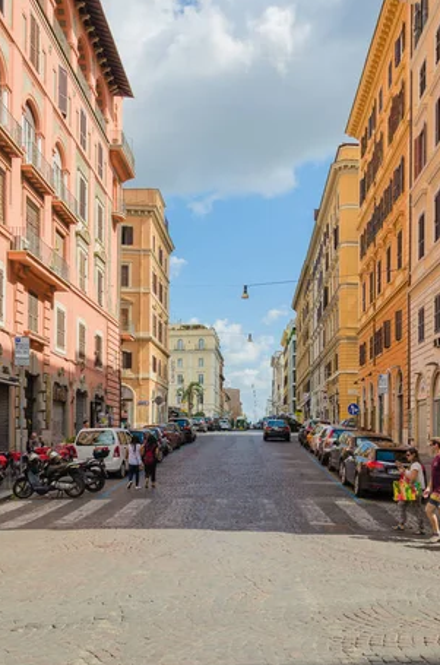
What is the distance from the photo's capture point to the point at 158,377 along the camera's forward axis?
6685 centimetres

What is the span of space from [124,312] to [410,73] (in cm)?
3219

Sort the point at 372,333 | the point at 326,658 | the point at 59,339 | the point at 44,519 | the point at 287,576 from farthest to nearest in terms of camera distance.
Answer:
1. the point at 372,333
2. the point at 59,339
3. the point at 44,519
4. the point at 287,576
5. the point at 326,658

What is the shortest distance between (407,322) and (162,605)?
3024 centimetres

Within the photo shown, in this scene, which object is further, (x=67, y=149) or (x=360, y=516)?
(x=67, y=149)

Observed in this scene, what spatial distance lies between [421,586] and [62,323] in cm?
2683

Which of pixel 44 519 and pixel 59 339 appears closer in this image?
pixel 44 519

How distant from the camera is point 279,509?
1649cm

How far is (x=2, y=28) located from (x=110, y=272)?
779 inches

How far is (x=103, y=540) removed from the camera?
1222cm

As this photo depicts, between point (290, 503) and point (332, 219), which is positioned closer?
point (290, 503)

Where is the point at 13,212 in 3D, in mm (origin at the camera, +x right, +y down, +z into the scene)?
(-7081, -4116, 27256)

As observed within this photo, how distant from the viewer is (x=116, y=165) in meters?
46.6

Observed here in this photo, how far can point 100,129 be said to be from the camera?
139ft

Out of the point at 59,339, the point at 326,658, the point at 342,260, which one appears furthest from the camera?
the point at 342,260

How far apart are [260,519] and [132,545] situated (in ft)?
12.5

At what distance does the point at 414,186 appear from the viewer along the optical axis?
35043 mm

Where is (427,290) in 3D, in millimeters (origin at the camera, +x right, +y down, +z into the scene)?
(8436, -1720, 32513)

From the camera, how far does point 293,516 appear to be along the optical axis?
15.3m

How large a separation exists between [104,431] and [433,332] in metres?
13.9

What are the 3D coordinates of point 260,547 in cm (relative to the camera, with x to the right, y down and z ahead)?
(60, 314, 1156)

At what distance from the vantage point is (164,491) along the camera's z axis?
20.0 m

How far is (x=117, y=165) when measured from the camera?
1842 inches
